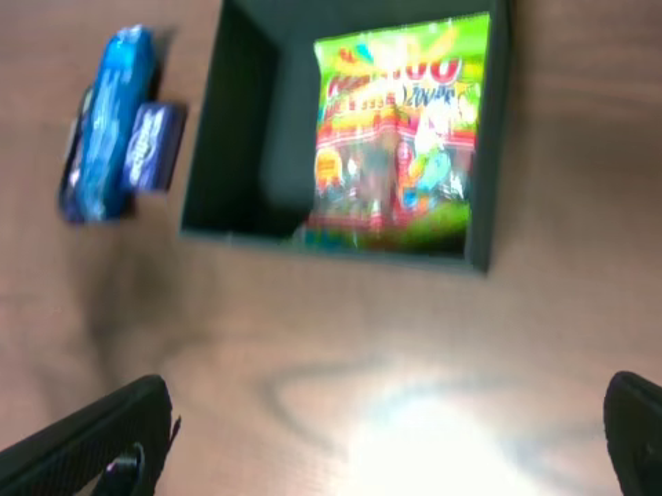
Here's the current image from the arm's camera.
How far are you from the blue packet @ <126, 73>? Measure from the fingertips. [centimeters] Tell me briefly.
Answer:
Looks like 42.8 centimetres.
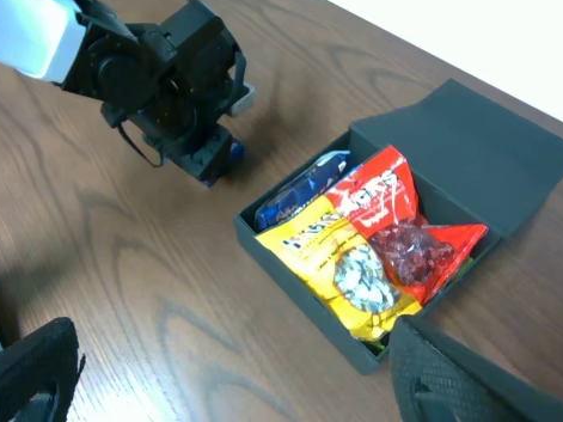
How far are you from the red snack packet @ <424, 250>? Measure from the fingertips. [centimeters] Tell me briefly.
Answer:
Looks like 36.0 centimetres.
